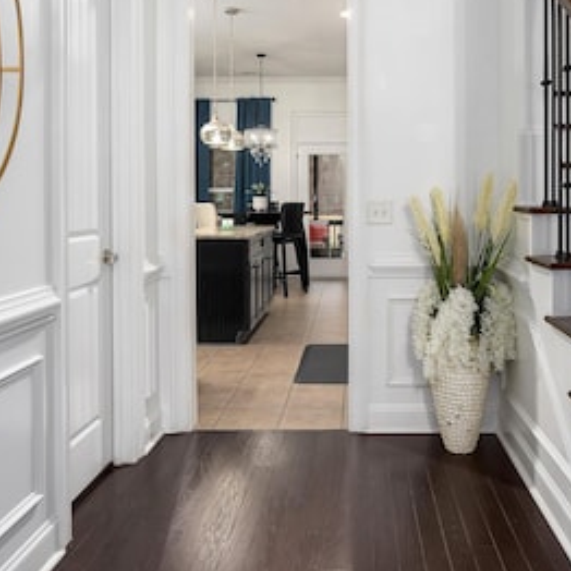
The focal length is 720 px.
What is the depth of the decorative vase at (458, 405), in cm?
312.5
